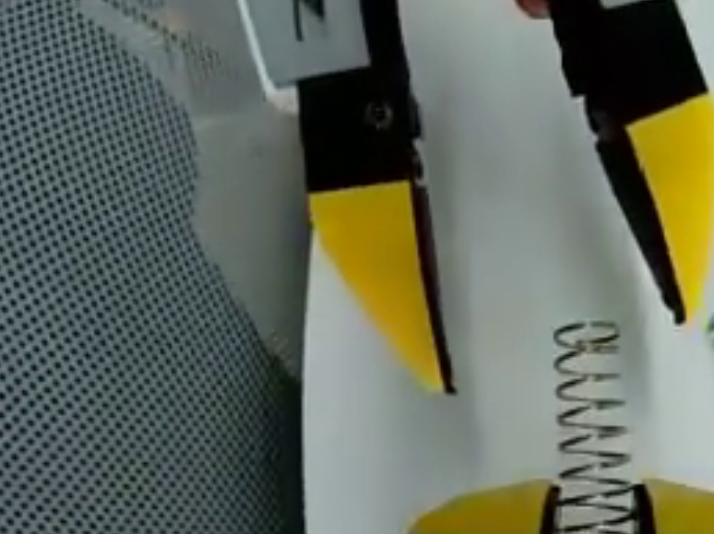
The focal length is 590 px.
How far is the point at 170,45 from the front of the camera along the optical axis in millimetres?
231

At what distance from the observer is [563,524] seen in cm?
10.6

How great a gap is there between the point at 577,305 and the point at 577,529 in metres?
0.104

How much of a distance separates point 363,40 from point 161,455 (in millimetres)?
161

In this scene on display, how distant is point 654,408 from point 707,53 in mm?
163

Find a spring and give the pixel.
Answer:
(590, 391)

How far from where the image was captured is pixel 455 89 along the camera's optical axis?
254 millimetres

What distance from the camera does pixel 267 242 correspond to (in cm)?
26.2

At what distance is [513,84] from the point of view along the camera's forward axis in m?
0.244

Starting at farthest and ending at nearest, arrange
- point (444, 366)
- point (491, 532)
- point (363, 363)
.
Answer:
point (363, 363)
point (444, 366)
point (491, 532)

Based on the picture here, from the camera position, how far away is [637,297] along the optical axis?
18.7cm

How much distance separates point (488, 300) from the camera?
0.208 metres

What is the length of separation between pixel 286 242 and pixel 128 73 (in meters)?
0.104

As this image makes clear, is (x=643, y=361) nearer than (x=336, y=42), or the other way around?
(x=336, y=42)

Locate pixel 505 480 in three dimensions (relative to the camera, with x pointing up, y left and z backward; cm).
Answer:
(-7.1, -4.5, -18.1)

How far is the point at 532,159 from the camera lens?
225 mm

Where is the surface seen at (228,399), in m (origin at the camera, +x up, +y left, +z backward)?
(-0.052, 0.054, -0.230)

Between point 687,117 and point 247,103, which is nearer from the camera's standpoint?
point 687,117
